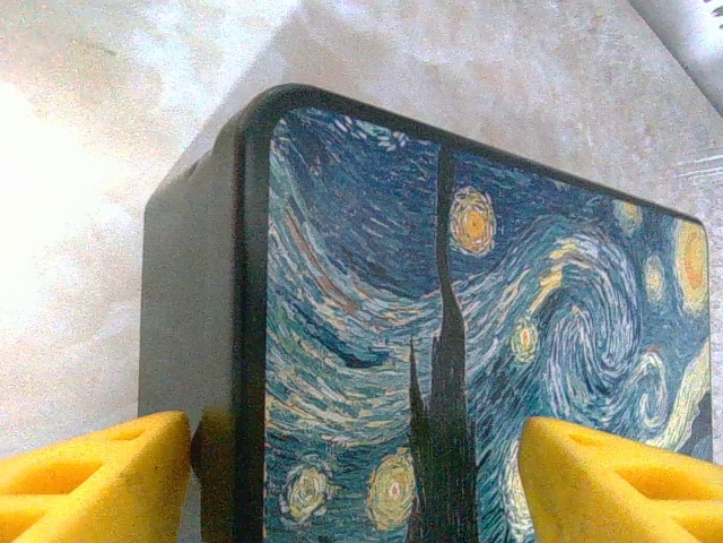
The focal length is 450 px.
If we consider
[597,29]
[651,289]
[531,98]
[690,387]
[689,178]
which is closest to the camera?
[651,289]

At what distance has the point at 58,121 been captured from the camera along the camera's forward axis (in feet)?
0.425

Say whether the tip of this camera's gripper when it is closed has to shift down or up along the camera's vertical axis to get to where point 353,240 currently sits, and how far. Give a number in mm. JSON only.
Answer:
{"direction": "up", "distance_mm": 41}

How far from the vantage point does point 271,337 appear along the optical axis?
7.8cm

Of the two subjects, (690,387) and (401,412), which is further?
(690,387)

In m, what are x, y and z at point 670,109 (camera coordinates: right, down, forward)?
(0.307, -0.161, 0.426)

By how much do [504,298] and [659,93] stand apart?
1.381ft

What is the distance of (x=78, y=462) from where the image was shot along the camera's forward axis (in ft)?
0.233

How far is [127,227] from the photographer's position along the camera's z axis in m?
0.140

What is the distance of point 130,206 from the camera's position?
5.54 inches

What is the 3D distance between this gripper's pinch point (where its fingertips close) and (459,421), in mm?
26

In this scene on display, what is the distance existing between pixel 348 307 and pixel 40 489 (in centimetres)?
5.9

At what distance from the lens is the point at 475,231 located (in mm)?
108

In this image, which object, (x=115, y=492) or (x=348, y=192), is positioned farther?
(x=348, y=192)

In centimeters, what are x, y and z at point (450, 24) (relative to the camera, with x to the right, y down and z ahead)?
(5.1, -13.3, 23.4)

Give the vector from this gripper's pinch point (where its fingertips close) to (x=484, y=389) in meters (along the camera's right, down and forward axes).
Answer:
(0.031, -0.006, 0.015)

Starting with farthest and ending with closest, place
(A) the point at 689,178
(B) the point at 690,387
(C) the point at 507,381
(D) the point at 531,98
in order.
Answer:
(A) the point at 689,178 > (D) the point at 531,98 > (B) the point at 690,387 > (C) the point at 507,381

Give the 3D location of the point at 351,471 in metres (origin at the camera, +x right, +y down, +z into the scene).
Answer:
(0.000, 0.038, 0.086)

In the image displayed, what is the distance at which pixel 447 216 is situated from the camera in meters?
0.103

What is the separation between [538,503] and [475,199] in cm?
6.7

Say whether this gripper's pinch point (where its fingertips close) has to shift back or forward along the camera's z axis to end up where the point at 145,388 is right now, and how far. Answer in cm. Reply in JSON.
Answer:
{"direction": "forward", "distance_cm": 3.6}

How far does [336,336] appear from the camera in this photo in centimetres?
8.5

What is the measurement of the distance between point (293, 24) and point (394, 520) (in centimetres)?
17.7

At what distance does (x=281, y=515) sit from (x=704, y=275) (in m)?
0.228

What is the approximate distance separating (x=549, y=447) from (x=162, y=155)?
0.456 feet

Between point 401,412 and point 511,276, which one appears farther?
point 511,276

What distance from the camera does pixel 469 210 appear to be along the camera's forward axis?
0.352 ft
